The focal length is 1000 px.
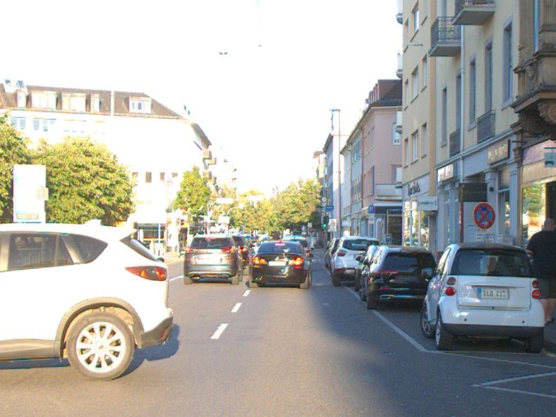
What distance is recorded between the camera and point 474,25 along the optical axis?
33865 millimetres

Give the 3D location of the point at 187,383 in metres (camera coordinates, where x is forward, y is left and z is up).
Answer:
(11.22, 1.01, -1.86)

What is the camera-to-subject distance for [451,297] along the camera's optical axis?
579 inches

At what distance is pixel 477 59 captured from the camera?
3510 centimetres

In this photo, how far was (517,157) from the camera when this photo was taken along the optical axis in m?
28.3

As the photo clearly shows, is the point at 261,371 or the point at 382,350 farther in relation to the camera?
the point at 382,350

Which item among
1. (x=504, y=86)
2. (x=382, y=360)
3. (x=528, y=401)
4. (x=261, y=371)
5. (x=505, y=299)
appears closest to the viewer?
(x=528, y=401)

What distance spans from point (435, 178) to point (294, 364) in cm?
3483

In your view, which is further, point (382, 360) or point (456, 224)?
point (456, 224)

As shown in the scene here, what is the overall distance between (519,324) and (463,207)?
76.6 ft

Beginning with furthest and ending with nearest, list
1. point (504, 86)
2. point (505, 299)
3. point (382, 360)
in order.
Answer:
point (504, 86) > point (505, 299) > point (382, 360)

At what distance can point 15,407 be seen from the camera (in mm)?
9542

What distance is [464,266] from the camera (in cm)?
1479

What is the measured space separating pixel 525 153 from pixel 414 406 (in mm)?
19270

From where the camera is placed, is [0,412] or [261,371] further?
[261,371]

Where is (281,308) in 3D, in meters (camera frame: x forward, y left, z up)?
(23.59, -0.08, -2.25)

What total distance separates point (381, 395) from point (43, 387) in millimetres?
3587

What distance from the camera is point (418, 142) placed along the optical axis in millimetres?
50655

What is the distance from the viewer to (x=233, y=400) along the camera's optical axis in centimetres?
987

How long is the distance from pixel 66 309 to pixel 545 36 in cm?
1427

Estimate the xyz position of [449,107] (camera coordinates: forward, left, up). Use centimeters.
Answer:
(4135, -710, 396)

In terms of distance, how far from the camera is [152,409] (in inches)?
369

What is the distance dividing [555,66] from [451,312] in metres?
8.93
